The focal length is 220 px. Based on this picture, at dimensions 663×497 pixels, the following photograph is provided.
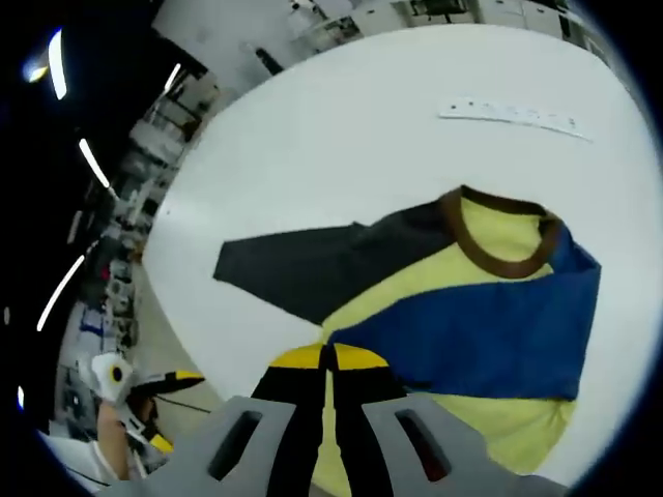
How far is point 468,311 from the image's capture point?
6.80 inches

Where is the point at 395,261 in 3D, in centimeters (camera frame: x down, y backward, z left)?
(1.4, -23.8, -7.4)

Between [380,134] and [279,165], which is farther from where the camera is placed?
[279,165]

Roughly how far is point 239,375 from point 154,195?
18.395 feet

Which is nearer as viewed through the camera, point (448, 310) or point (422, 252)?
point (448, 310)

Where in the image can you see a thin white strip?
[518,112]

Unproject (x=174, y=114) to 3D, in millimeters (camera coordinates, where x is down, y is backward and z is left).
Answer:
(-3144, -3479, 3593)

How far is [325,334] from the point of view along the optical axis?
9.53 inches

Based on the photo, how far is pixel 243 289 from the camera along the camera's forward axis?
366 millimetres

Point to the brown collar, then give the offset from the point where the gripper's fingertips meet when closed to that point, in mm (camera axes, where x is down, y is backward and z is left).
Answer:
(497, 265), offset (-38, -44, -158)

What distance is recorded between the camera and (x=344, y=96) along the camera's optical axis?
0.430 meters

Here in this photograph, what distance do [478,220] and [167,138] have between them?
5.923 metres

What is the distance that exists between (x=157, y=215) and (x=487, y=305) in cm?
167.6

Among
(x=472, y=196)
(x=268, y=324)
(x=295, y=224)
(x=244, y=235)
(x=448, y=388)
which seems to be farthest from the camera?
(x=244, y=235)

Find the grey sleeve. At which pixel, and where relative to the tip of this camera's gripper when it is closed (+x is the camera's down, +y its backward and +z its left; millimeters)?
(300, 268), offset (-27, -181, 50)

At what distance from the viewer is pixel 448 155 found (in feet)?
0.811

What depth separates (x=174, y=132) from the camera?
376.6 cm

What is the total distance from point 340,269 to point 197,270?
0.427m

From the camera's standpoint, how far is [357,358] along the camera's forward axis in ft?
0.290

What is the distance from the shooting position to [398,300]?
218mm

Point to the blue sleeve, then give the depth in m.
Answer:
[487, 331], 0.155 m
